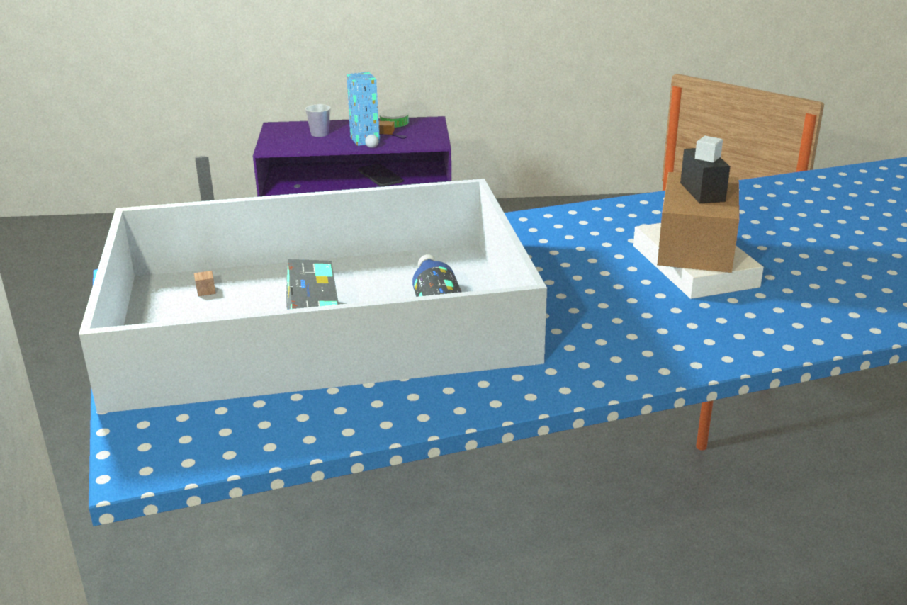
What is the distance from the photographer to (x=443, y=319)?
1.30m

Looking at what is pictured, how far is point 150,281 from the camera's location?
159.3cm

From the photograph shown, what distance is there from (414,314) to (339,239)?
40.1cm

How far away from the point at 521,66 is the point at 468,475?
1.93m

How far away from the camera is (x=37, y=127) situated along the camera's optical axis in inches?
151.05

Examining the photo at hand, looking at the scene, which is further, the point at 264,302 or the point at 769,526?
the point at 769,526

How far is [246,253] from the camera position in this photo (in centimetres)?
162.8

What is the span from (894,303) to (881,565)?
97.3 centimetres

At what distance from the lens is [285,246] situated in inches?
64.36

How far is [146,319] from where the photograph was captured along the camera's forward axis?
1483mm

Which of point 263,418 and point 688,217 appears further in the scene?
point 688,217

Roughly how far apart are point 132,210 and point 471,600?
1.13m

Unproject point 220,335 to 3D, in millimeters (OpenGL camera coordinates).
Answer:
(-298, -42, -1253)

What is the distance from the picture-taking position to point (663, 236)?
4.981 feet

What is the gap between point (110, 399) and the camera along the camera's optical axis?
49.94 inches

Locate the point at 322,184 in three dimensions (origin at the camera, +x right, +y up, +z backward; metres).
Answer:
(-0.380, 0.343, -2.848)

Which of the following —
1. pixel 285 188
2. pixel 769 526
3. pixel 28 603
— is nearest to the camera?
pixel 28 603

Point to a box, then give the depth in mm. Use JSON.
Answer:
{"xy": [704, 178], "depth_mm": 1505}
